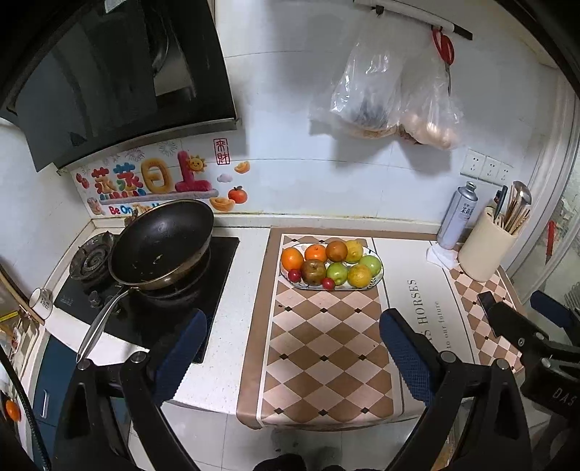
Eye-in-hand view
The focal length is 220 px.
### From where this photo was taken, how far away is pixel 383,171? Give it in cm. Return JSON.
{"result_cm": 58.1}

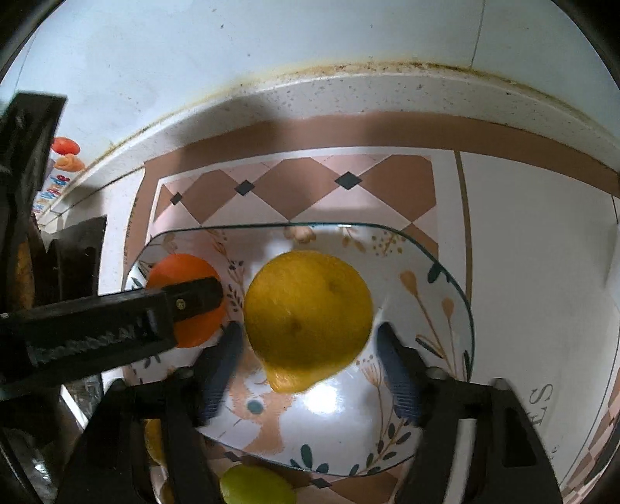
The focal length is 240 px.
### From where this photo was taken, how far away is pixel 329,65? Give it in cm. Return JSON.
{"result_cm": 12.7}

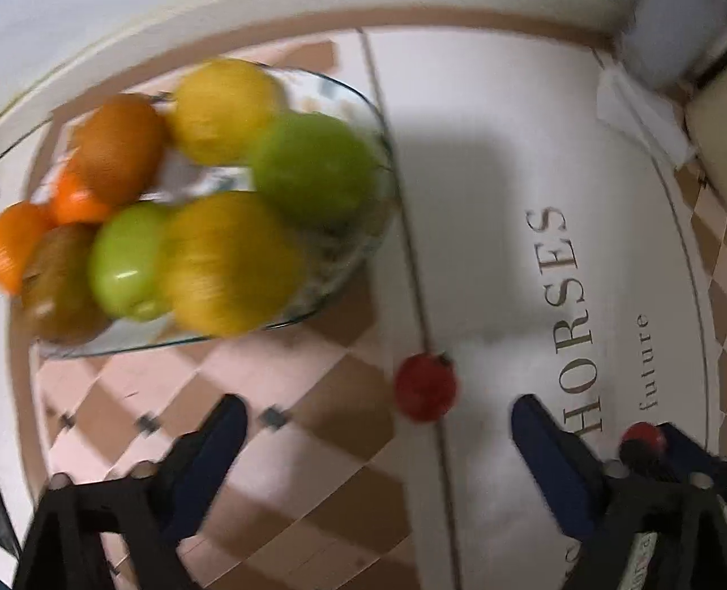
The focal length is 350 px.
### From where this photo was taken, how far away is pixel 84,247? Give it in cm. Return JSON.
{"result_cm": 13.5}

